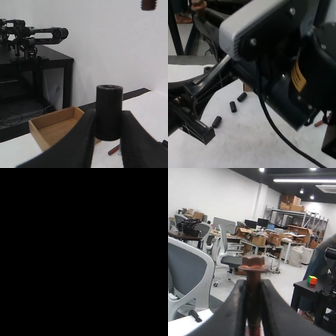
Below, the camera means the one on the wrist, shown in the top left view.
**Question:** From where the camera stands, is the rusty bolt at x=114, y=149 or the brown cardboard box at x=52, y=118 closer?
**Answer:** rusty bolt

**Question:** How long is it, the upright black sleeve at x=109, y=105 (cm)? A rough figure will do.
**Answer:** 4

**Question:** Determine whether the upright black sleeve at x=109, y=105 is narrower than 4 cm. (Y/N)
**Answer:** Y

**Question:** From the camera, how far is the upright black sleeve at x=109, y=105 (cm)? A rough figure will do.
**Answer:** 11

